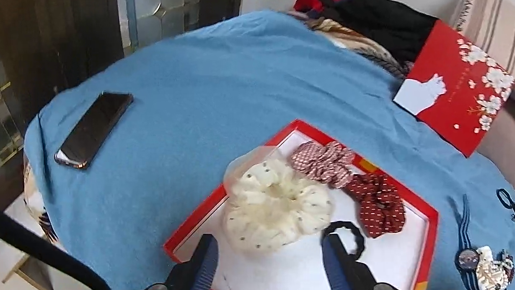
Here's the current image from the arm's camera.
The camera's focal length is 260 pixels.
Prompt: Rejecting the object shown higher in the frame, which of the checked scrunchie seen at <323, 160> or the cream scrunchie seen at <273, 207> would be chosen?
Response: the cream scrunchie

Prompt: Seen by the camera, which item is not farther left, the dotted red scrunchie seen at <378, 203> or the cream scrunchie seen at <273, 207>?
Response: the dotted red scrunchie

Prompt: To carry the cream scrunchie seen at <273, 207> over to the dotted red scrunchie seen at <378, 203>, should the arm head toward the left side of the frame?
Response: no

